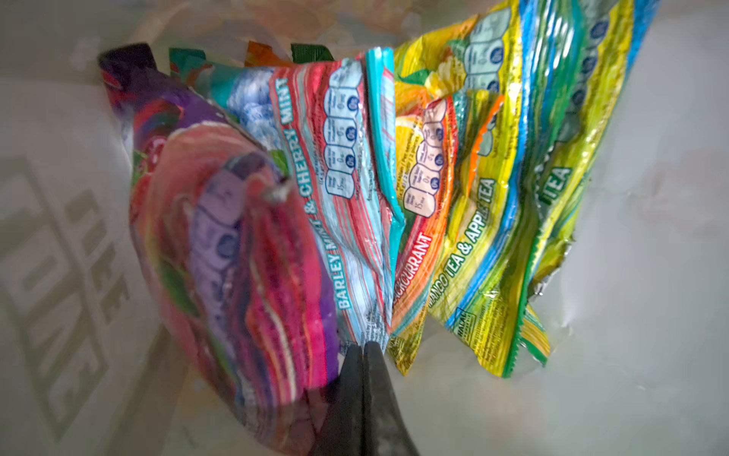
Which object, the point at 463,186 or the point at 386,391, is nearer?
the point at 386,391

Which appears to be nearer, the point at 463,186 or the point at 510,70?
the point at 510,70

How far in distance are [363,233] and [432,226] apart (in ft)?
0.09

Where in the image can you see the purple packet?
[220,237]

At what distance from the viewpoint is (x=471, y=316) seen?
0.14 metres

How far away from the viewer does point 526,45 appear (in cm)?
7.7

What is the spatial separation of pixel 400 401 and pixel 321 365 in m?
0.13

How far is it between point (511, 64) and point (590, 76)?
0.071 feet

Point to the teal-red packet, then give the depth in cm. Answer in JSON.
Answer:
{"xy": [347, 197], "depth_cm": 9.5}

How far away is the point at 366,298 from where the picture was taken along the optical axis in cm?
10.8

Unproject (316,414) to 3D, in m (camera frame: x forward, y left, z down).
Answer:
(0.077, 0.014, 0.056)

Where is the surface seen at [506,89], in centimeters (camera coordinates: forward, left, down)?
(8.3, -4.6, -3.8)

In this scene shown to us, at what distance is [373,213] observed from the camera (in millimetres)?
96

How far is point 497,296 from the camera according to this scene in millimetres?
126

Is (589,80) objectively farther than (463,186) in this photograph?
No

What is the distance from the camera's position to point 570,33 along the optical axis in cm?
7.4

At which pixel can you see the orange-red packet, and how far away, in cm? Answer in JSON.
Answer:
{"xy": [422, 237], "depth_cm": 10.5}

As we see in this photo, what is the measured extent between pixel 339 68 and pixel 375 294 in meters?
0.08

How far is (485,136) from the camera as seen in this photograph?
0.09 metres

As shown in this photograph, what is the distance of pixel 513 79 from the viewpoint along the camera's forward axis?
0.08 metres
